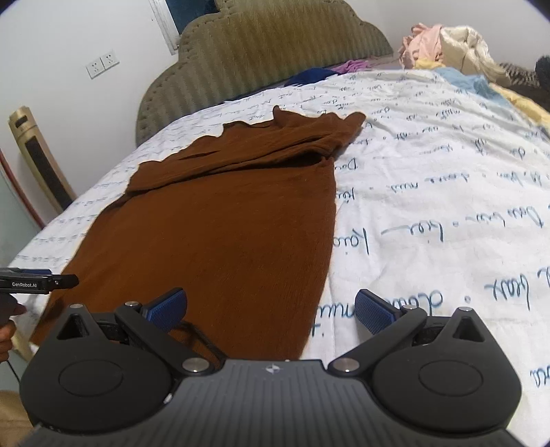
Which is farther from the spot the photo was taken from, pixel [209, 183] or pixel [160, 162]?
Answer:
pixel [160, 162]
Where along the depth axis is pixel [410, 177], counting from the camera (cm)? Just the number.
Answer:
22.9
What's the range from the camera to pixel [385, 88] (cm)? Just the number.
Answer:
53.6
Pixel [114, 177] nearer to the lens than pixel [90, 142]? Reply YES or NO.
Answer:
YES
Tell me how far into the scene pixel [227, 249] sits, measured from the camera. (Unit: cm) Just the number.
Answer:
22.6
